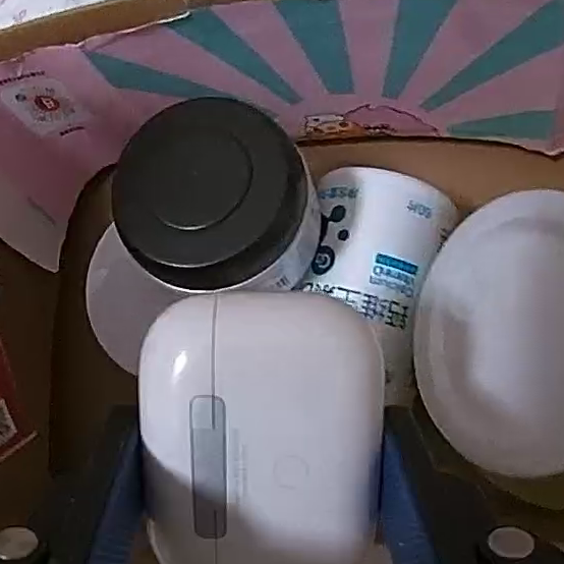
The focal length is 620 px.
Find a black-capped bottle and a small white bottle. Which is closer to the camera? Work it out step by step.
Black-capped bottle: at (205, 193), depth ≈ 16.1 cm
Small white bottle: at (383, 244), depth ≈ 18.4 cm
Compare the depths: 16.1 < 18.4
Closer: black-capped bottle
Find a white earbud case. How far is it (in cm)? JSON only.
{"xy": [261, 438], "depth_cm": 10.6}
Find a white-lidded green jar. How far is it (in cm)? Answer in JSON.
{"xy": [551, 326], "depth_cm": 13.0}
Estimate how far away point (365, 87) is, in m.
0.202
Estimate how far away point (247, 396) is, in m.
0.107
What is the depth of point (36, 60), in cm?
20.0
